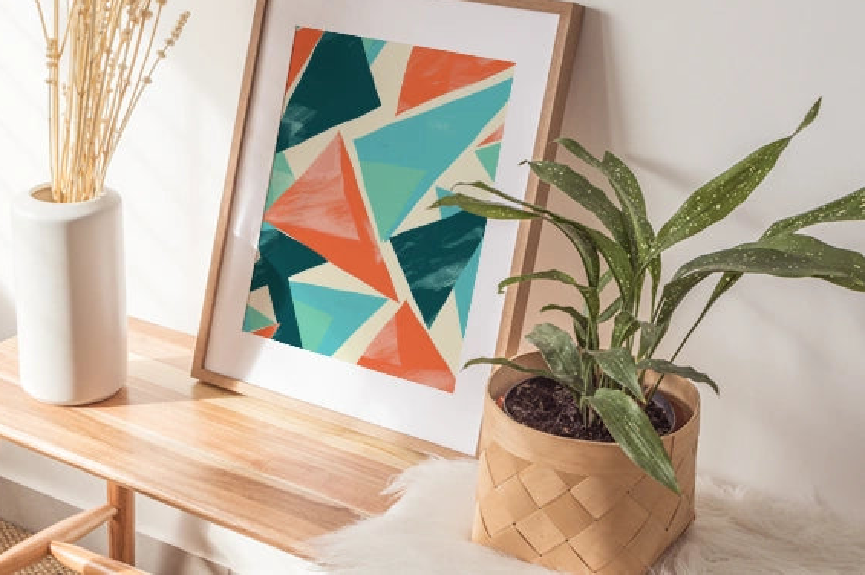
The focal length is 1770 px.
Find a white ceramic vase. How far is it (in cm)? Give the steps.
Pixel: (69, 297)
Opposite edges: (46, 184), (75, 404)
Size in pixels = √((75 - 46)² + (404 - 184)²) = 222 px
Physical size ≈ 21.2 cm
Depth = focal length × physical size / size in pixels = 1770 × 21.2 / 222 = 169.0 cm
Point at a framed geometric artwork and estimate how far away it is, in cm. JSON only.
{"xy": [372, 191], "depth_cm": 168.0}
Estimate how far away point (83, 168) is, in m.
1.690
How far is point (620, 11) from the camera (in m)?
1.568
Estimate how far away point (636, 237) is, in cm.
140.7
